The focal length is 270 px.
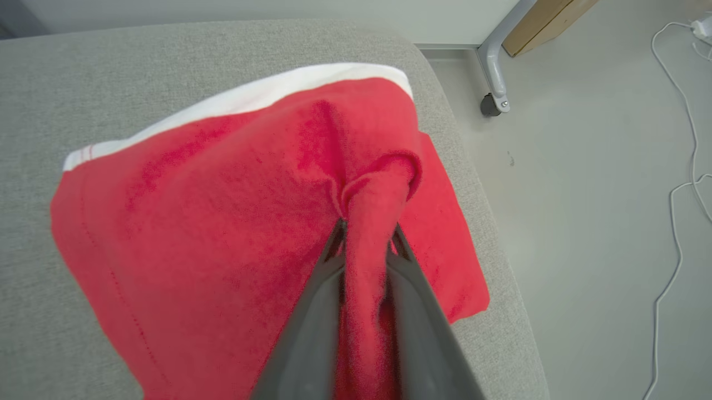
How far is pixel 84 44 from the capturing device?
0.20 meters

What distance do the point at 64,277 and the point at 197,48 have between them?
0.623 ft

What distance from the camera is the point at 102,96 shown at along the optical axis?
187 millimetres

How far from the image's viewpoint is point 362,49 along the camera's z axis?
286 millimetres

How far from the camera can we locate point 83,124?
7.00 inches

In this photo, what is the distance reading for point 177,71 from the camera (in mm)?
211

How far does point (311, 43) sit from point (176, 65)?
12.1cm

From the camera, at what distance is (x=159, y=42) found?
0.710 ft

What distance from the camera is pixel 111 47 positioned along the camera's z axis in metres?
0.20

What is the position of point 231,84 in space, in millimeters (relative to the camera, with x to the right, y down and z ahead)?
(-101, -93, 222)

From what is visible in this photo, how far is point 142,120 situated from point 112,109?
0.02 m

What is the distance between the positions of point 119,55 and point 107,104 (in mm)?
47

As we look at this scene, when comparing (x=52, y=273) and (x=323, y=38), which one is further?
(x=323, y=38)

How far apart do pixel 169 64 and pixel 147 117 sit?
52mm

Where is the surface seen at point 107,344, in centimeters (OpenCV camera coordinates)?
(-14.4, 8.5, 15.3)

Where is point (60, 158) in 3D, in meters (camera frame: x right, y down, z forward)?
(-0.189, -0.026, 0.168)

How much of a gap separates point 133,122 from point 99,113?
0.073 ft

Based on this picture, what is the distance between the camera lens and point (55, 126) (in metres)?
0.17

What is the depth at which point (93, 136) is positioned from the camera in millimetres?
177
